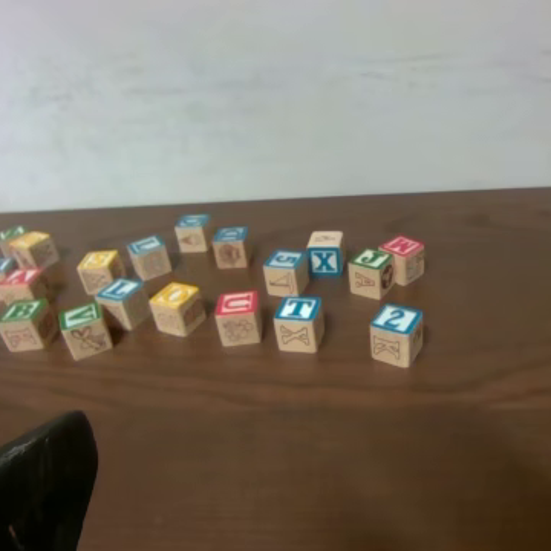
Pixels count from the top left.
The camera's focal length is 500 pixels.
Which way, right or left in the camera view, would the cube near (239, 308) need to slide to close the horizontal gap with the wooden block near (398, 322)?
Right
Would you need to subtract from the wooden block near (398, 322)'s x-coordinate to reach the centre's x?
Yes
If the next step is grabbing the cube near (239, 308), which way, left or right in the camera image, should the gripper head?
Left
